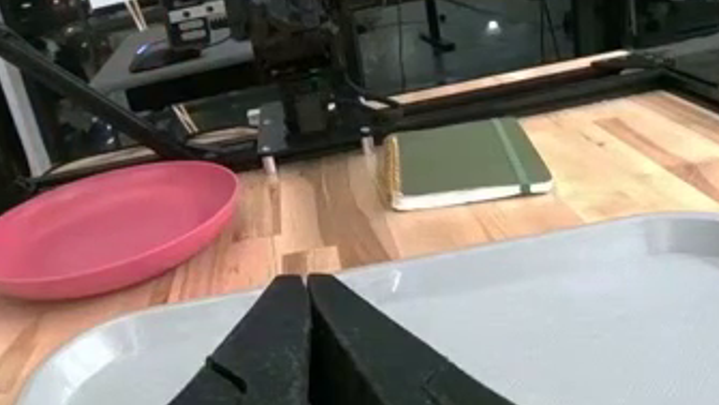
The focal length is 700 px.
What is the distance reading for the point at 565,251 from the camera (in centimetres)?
46.7

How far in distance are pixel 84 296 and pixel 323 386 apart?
0.480 m

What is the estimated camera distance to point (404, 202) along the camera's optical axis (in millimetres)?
591

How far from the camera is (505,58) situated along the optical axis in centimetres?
357.0

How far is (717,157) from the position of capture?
0.596 m

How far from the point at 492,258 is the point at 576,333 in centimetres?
7.4

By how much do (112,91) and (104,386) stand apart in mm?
686

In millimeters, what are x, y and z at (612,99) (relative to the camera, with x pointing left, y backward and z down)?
(-253, -760, -106)

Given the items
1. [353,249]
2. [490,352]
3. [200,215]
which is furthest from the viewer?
[200,215]

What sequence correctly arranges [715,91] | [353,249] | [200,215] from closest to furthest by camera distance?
[353,249] < [200,215] < [715,91]

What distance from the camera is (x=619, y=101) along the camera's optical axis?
29.51 inches

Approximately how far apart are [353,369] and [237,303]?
391mm

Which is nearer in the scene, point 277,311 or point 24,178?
point 277,311

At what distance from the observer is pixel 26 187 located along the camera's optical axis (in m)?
0.737

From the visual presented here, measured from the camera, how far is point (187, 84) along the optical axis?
1035 mm

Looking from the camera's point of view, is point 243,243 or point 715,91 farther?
point 715,91

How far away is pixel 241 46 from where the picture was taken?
1.058 m

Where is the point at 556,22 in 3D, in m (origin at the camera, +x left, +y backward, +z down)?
(-0.913, -3.468, -0.857)

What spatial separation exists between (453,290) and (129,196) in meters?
0.379

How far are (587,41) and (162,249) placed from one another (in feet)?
7.641

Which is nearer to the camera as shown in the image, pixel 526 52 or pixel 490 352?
pixel 490 352

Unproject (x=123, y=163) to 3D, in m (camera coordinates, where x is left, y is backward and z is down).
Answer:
(0.273, -0.775, -0.045)

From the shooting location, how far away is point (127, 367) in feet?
1.416
